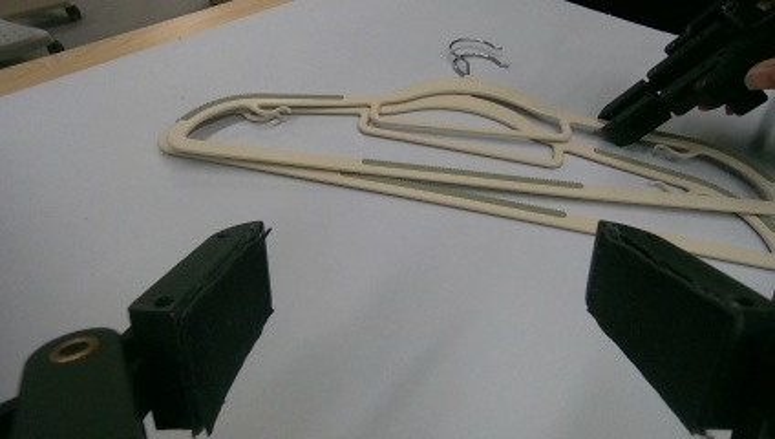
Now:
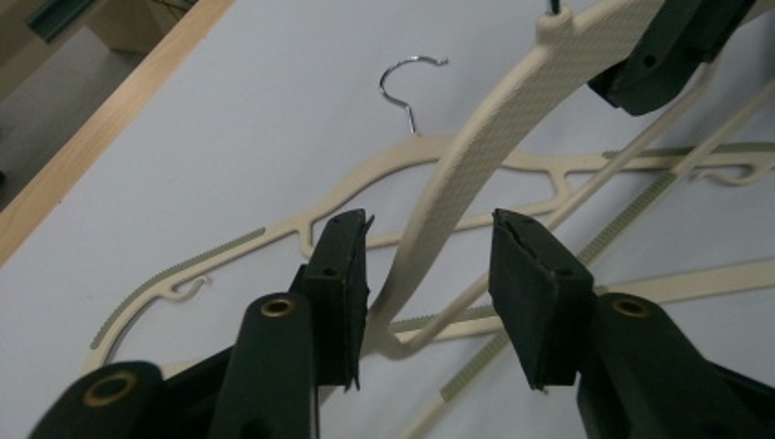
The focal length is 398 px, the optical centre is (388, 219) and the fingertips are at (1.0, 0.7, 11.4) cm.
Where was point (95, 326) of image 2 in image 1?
[187, 108]
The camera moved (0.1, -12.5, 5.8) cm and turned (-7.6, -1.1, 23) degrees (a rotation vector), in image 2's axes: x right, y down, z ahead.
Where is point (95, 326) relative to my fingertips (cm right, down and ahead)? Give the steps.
Same point in image 1: (187, 108)
Lens distortion: small
Corrected for the turn = (187, 108) rotated by (7.6, 1.1, -23) degrees = (152, 141)
Disparity in y = 141 − 326 = -185 px
Pixels from centre = 141 − 219 = -78 px
Depth = (focal length × move down − pixels from centre × move ahead) ÷ disparity = (398 × (-12.5) − (-78) × 5.8) ÷ (-185) = (-4975 − (-452.4)) ÷ (-185) = -4522.6 ÷ (-185) = 24.4 cm
Right of the camera ≈ -18.1 cm
Down from the camera ≈ 6.7 cm
Offset = (right, down, depth) − fingertips = (-18.1, 6.7, 24.4) − (1.0, 0.7, 11.4) = (-19.1, 6.0, 13.0) cm
If I closed now, would that point be between the fingertips? no
